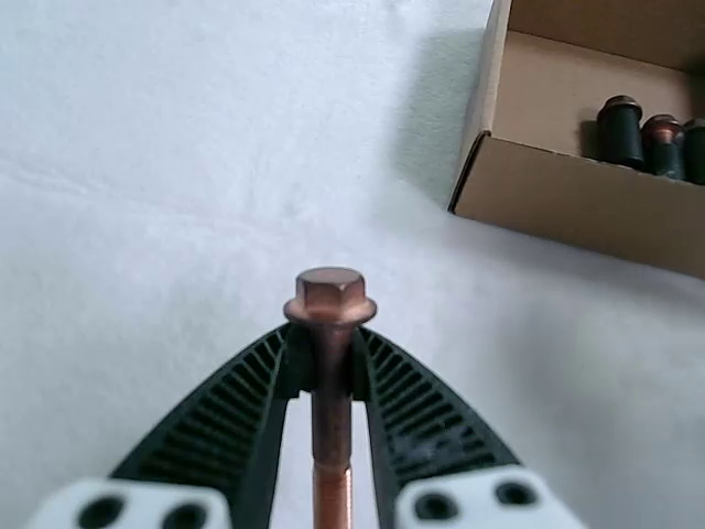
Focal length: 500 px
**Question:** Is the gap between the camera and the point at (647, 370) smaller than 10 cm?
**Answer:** No.

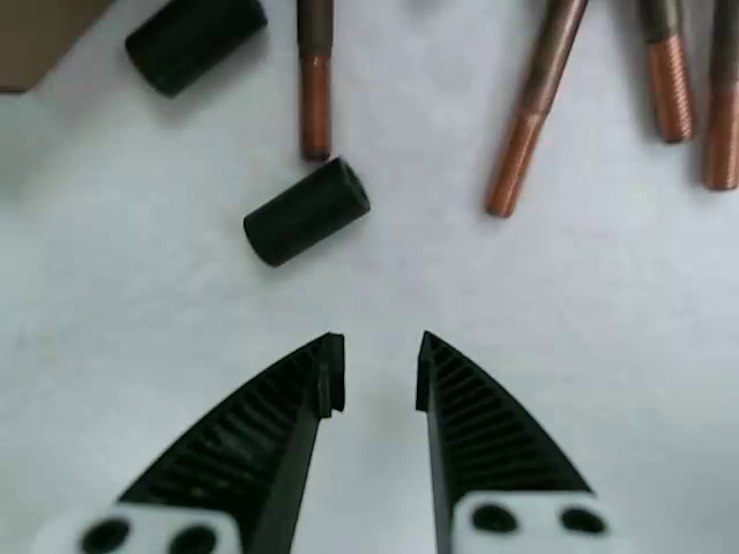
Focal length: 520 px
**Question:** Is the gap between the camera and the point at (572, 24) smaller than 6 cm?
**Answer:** No.

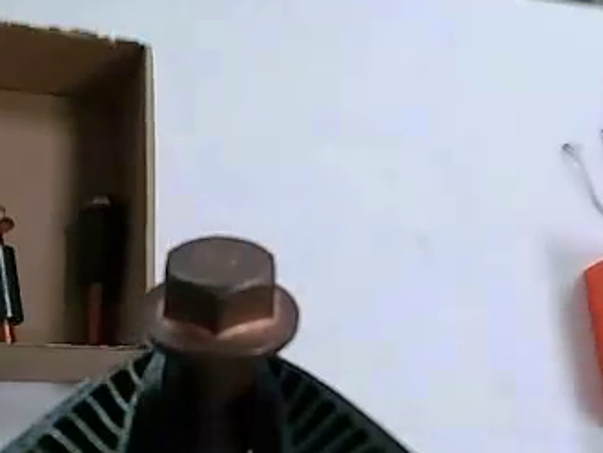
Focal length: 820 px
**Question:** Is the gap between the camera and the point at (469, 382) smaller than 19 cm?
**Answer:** No.

